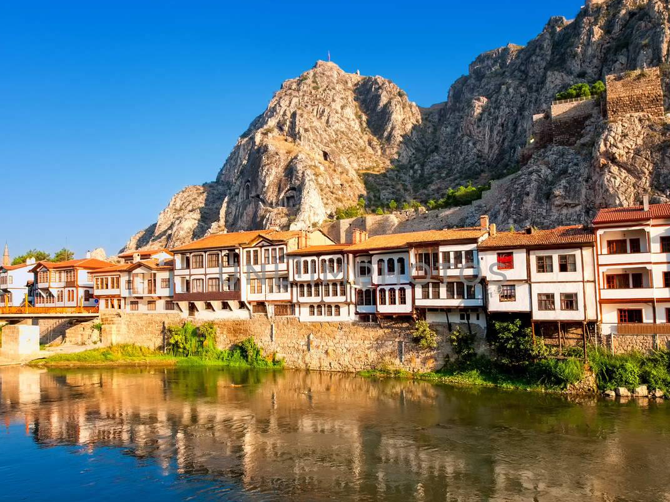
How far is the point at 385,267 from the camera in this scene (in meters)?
40.0

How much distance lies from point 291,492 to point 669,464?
15145 mm

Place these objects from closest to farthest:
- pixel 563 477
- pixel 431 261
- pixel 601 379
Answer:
pixel 563 477 → pixel 601 379 → pixel 431 261

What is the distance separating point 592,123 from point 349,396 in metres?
52.0

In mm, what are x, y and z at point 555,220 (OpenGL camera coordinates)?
(25998, 3550, -55309)

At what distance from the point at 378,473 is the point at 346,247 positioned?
2559 centimetres

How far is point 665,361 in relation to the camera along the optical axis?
28430 millimetres

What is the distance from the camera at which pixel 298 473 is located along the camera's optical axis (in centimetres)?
1953

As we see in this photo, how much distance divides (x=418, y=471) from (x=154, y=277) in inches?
1667

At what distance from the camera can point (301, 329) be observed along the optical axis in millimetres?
43429

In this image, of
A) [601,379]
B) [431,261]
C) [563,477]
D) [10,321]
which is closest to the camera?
[563,477]

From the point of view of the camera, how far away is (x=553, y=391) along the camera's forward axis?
30.1 m

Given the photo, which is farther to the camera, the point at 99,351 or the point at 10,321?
the point at 10,321

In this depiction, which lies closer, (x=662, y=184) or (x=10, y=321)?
(x=662, y=184)

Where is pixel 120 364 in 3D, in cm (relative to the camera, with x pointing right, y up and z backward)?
(-2091, -1122, -4780)

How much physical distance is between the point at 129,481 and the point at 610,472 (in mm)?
19285

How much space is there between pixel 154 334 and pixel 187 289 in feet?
19.6

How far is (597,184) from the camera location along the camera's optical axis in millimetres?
53144

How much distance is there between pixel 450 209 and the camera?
71238 millimetres

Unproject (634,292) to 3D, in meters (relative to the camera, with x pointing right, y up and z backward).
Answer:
(19.49, -2.70, -30.12)

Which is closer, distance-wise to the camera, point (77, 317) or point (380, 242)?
point (380, 242)

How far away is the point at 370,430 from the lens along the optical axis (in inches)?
974

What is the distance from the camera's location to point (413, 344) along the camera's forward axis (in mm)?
38053
